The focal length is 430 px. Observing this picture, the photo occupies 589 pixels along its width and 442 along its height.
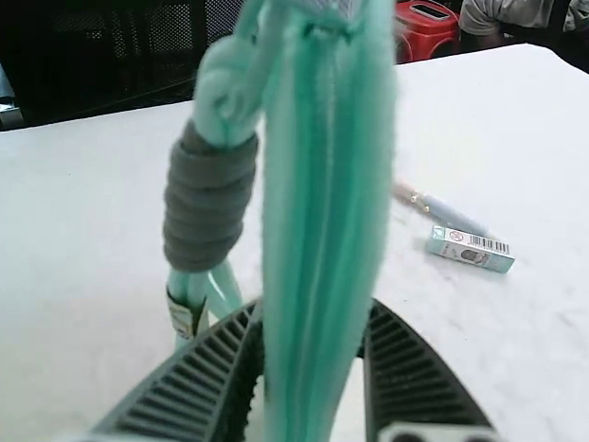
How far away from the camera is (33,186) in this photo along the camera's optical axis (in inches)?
13.93

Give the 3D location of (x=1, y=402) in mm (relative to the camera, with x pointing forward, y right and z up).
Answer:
(229, -158, -98)

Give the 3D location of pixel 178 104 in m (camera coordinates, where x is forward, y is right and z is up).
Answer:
(0.437, -0.118, 0.118)

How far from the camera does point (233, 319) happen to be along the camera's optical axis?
0.382 ft

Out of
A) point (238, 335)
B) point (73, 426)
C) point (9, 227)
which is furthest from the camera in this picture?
point (9, 227)

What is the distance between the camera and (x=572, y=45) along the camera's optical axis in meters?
1.24

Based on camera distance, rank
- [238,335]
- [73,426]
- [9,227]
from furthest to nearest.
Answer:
[9,227], [73,426], [238,335]

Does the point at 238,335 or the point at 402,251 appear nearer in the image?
the point at 238,335

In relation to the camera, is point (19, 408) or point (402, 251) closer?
point (19, 408)

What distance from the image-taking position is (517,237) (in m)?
0.34

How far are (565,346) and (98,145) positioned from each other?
398mm

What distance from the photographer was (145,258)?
29.8cm

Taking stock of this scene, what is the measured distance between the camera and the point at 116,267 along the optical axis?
0.963 feet

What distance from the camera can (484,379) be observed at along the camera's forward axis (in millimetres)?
247

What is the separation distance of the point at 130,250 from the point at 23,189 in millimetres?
124

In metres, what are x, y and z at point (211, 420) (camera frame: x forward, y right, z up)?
(0.081, -0.016, -0.038)

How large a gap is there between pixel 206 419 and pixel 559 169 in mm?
427

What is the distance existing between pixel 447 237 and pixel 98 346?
0.792 feet

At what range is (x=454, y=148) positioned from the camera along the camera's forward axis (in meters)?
0.42

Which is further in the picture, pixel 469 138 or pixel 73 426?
pixel 469 138

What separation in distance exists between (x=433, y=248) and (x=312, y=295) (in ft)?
0.78

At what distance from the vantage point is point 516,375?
0.25 meters

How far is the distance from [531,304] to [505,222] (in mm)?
80
